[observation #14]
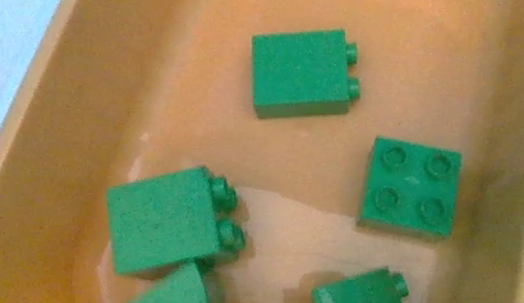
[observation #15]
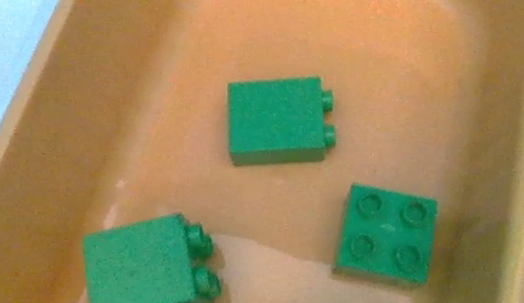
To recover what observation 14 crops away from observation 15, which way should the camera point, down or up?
up
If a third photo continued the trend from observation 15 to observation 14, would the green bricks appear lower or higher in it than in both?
higher
